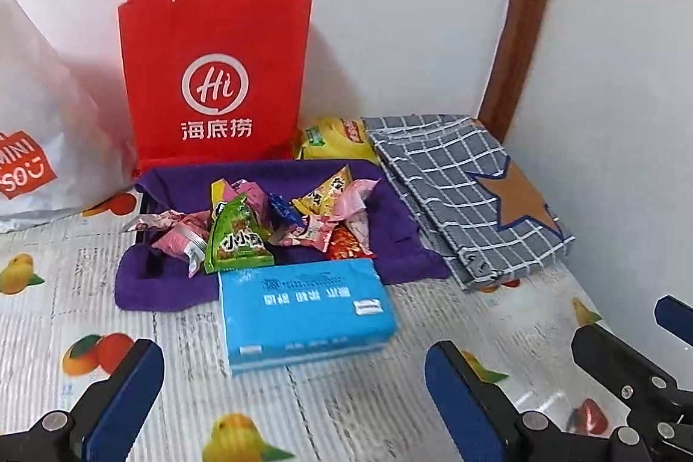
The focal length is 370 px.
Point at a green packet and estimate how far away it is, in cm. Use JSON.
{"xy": [235, 246], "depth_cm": 33.9}
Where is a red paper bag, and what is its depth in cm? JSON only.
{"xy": [212, 61], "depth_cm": 40.0}
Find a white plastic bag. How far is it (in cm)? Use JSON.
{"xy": [18, 137], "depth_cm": 33.4}
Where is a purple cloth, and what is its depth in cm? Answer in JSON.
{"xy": [152, 281], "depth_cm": 35.2}
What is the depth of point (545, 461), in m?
0.053
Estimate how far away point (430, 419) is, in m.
0.305
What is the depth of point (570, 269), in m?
0.572
